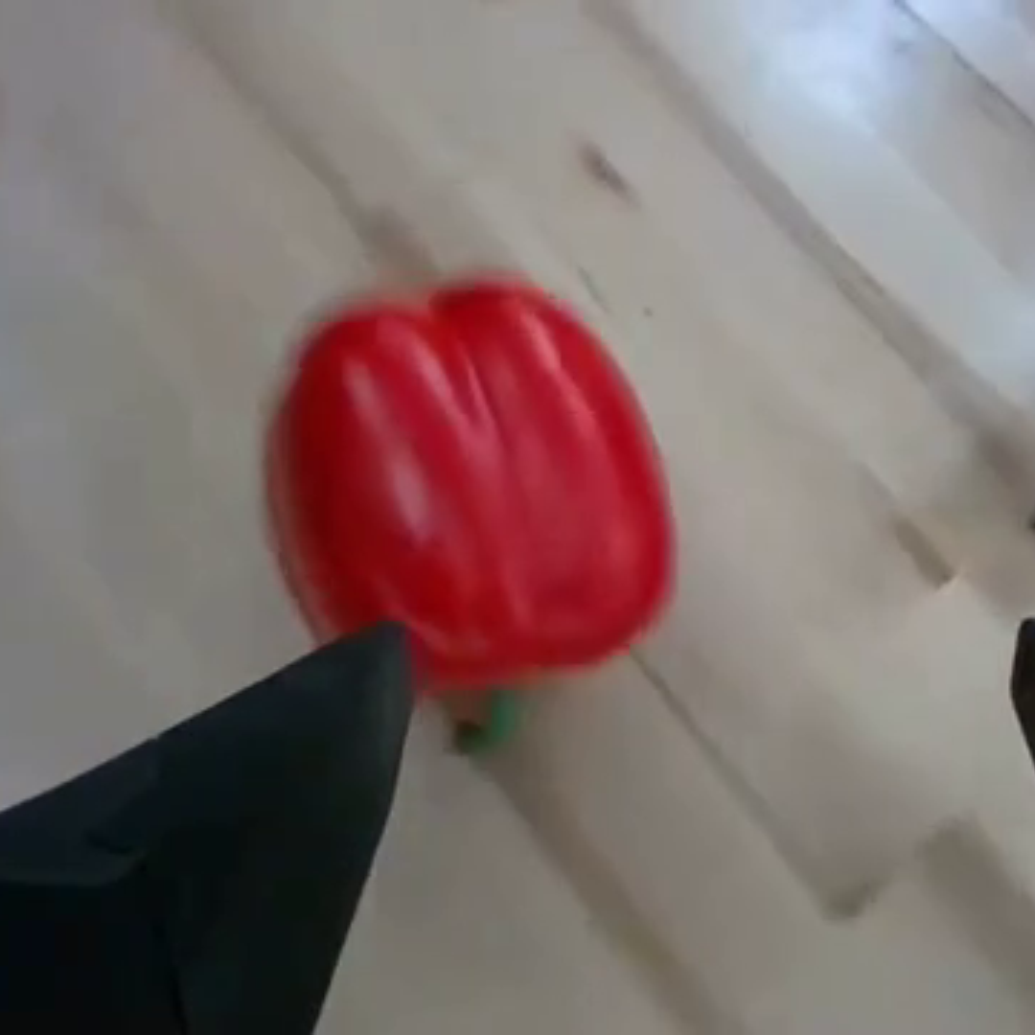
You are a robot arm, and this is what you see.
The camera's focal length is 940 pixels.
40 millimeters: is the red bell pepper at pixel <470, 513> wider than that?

yep

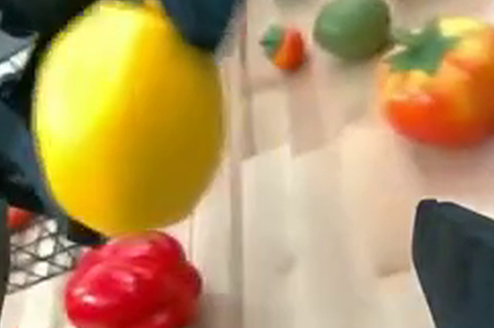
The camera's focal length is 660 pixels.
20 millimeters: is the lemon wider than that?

yep

